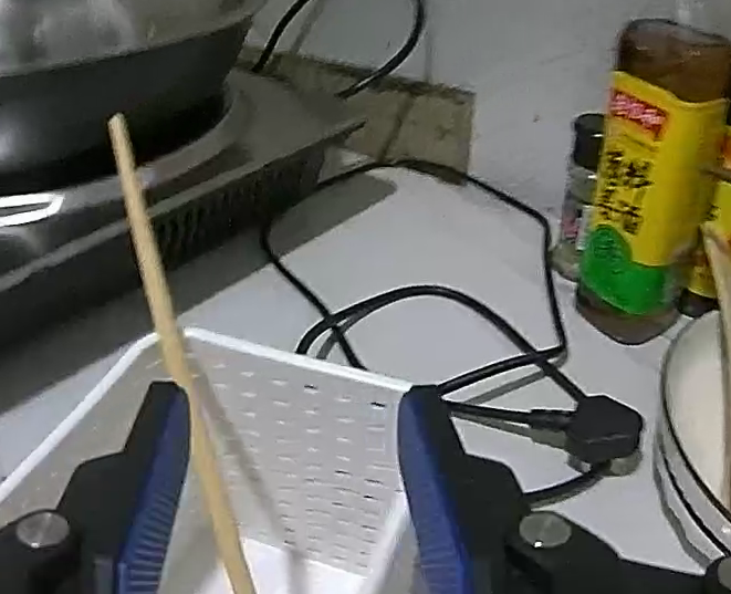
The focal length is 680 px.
In camera coordinates, pixel x=614, y=0 has a depth of 41.5 centimetres.
The distance separating pixel x=620, y=138 and pixel x=32, y=14 is roughly 32.1 centimetres.
Looking through the camera, pixel x=620, y=138 is about 34.0 centimetres away.
The camera sees pixel x=359, y=144 at a depth of 59.5 centimetres.
The Euclidean distance from pixel x=646, y=429 to pixel x=568, y=472 measures 5.5 centimetres.
The depth at pixel x=712, y=423 is 29.2 centimetres.
